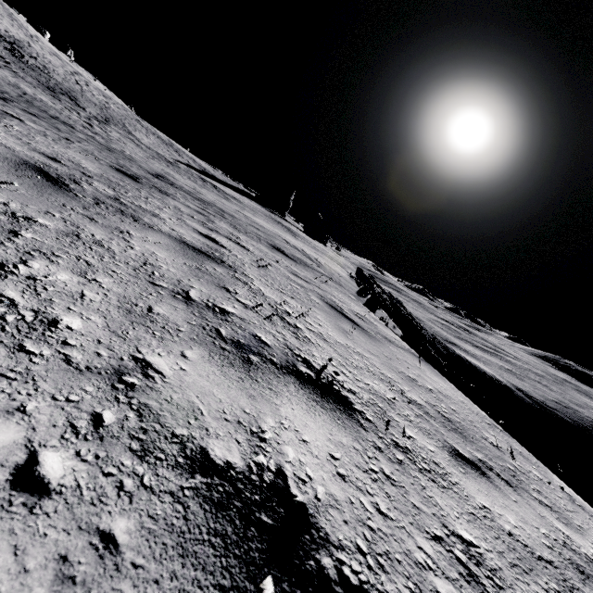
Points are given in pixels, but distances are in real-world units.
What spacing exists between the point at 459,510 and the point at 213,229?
520cm

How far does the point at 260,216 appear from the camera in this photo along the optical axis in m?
27.3

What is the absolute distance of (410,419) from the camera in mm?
2305

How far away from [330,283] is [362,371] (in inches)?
200

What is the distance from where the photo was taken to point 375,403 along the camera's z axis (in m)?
2.14

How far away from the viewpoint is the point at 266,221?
24641mm

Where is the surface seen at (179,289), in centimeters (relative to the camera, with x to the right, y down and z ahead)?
(-80, -5, 202)

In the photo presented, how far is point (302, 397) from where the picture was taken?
155 centimetres

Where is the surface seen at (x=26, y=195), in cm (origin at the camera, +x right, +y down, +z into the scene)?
(-204, -77, 224)

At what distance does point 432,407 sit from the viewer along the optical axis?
10.0ft

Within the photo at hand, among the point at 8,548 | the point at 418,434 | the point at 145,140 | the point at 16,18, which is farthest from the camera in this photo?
the point at 16,18

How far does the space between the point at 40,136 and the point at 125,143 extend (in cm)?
1857

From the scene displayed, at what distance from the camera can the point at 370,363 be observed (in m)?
3.19

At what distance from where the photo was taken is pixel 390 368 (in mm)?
3514

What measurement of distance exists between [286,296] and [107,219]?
2.04 m

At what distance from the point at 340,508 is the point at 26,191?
303 cm

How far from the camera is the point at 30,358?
92 centimetres

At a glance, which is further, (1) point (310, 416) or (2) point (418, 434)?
(2) point (418, 434)

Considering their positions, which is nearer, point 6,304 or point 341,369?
point 6,304

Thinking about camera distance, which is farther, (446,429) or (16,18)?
(16,18)

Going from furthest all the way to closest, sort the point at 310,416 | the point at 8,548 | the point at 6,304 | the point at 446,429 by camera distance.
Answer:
the point at 446,429, the point at 310,416, the point at 6,304, the point at 8,548

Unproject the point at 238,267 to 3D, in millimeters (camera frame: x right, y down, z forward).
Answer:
(-706, -356, 3615)

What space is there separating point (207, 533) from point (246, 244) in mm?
5649
